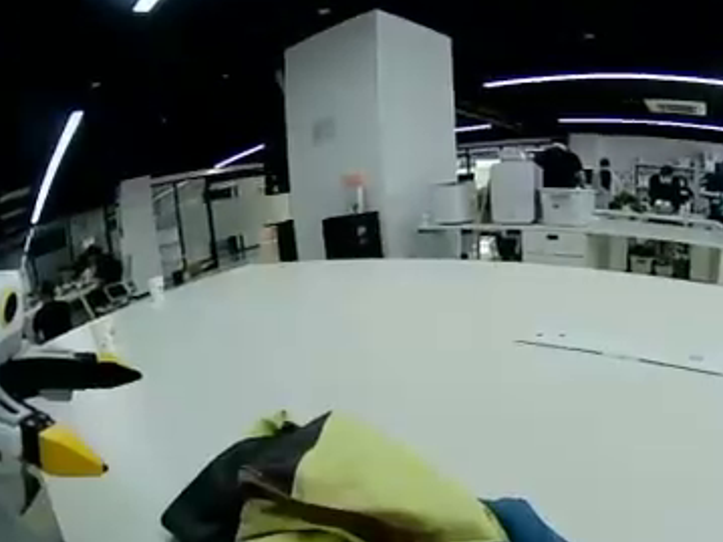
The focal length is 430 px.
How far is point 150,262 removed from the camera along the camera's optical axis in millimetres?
5807

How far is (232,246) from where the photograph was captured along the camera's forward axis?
6.59m

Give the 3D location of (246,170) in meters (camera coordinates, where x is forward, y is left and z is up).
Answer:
(6.603, 1.879, 1.677)

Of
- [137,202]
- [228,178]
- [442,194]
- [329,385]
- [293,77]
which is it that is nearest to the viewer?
[329,385]

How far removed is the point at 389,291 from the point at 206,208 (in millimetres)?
6141

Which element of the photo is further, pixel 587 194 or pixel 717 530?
pixel 587 194

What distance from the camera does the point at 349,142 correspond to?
3.10 meters

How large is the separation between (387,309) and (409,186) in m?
2.46

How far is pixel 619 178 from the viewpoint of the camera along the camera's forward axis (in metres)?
5.28

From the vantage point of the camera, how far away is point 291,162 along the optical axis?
11.463ft

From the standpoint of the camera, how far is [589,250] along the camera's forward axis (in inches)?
87.94

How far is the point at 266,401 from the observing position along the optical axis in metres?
0.47

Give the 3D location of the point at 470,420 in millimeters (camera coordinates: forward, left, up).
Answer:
(364, -99, -137)

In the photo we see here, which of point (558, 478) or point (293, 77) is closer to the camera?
point (558, 478)

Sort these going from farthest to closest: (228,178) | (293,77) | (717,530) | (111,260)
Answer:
(228,178)
(111,260)
(293,77)
(717,530)

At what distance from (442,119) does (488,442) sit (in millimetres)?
3488

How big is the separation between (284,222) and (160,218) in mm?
3272

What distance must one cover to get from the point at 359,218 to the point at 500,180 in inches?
37.49

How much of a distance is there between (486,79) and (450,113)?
1784 mm

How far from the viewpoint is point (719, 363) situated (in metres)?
0.38

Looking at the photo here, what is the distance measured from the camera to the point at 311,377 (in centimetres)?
52.8

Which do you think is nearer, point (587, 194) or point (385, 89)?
point (587, 194)

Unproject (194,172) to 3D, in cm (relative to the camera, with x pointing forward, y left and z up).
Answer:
(623.2, 264.4, 165.1)
